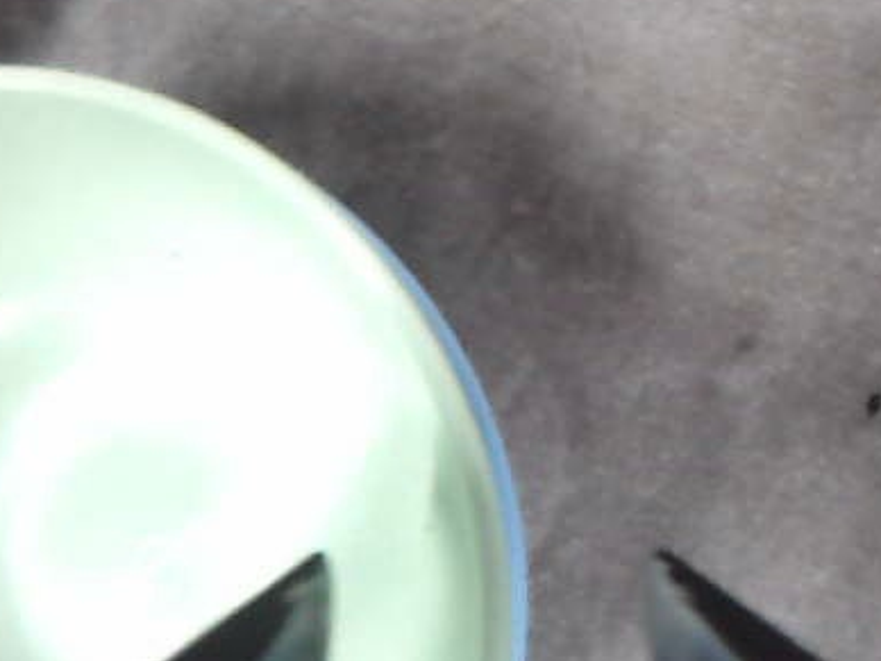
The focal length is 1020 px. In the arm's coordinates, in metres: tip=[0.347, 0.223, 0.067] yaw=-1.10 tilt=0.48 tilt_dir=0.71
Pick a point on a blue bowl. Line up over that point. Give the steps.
Blue bowl: at (512, 559)
Where the gripper would land: (491, 578)
Gap right in the picture: about 0.002 m
Gap up in the picture: about 0.002 m
Picture right, in the arm's axes = (cos(yaw), sin(yaw)) = (cos(-1.10), sin(-1.10)) = (0.454, -0.891)
Picture up, in the arm's axes = (-sin(yaw), cos(yaw)) = (0.891, 0.454)
Move = gap right * picture right + gap up * picture up = 0.002 * (0.454, -0.891) + 0.002 * (0.891, 0.454) = (0.003, -0.001) m
Target = tip + move = (0.347, 0.223) + (0.003, -0.001) = (0.350, 0.222) m
Distance to move = sqrt(0.003^2 + (-0.001)^2) = 0.003 m
Already lined up (within 0.02 m)? 0.003 < 0.02, so yes
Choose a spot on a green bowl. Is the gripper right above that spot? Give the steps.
Green bowl: at (89, 498)
Where the gripper would land: (491, 578)
Gap right in the picture: about -0.080 m
Gap up in the picture: about 0.008 m
Picture right, in the arm's axes = (cos(yaw), sin(yaw)) = (cos(-1.10), sin(-1.10)) = (0.454, -0.891)
Picture up, in the arm's axes = (-sin(yaw), cos(yaw)) = (0.891, 0.454)
Move = gap right * picture right + gap up * picture up = -0.080 * (0.454, -0.891) + 0.008 * (0.891, 0.454) = (-0.029, 0.075) m
Target = tip + move = (0.347, 0.223) + (-0.029, 0.075) = (0.318, 0.298) m
Distance to move = sqrt((-0.029)^2 + 0.075^2) = 0.080 m
Lined up (within 0.02 m)? 0.080 >= 0.02, so no
